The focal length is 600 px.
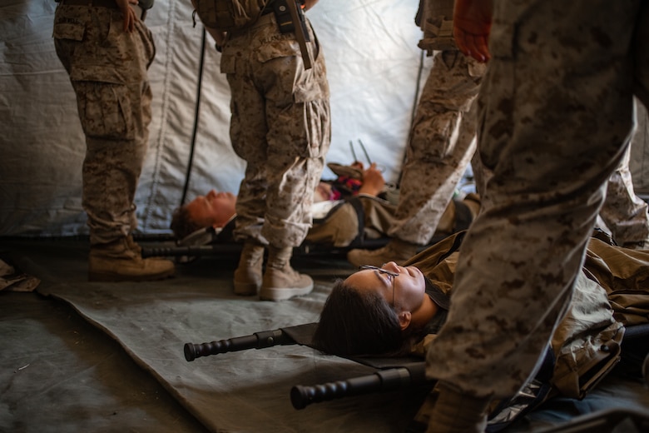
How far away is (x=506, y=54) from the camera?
0.88 metres

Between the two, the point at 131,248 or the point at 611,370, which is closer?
the point at 611,370

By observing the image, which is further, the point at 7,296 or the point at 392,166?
the point at 392,166

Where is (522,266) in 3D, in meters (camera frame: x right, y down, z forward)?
(0.29, 0.07, 0.87)

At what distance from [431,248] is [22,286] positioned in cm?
164

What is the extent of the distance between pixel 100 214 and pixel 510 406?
1.90 meters

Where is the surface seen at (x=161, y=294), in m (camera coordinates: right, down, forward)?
(-0.65, 0.31, 2.38)

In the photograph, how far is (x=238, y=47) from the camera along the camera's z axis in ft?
7.36

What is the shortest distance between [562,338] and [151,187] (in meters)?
2.67

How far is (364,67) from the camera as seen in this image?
3760 millimetres

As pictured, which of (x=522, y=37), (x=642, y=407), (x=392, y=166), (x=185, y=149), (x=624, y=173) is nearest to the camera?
(x=522, y=37)

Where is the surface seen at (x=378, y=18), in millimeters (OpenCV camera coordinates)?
(328, -1206, 3645)

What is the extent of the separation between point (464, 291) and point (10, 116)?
2729mm

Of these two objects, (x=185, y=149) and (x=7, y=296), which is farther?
(x=185, y=149)

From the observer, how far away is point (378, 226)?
9.63 feet

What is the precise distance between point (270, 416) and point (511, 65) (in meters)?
0.88

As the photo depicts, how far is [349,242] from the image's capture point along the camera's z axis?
2854 mm

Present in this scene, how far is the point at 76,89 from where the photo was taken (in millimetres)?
2367

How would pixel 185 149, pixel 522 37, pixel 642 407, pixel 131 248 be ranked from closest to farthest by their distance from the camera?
pixel 522 37 → pixel 642 407 → pixel 131 248 → pixel 185 149

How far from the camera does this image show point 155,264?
2.69m

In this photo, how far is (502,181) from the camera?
915mm

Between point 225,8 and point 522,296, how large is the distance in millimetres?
1639

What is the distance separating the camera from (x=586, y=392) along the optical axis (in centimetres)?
133
